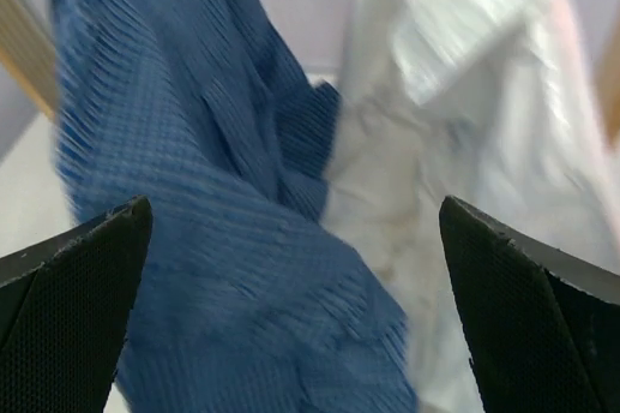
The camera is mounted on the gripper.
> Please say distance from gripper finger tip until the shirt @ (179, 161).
9.2 centimeters.
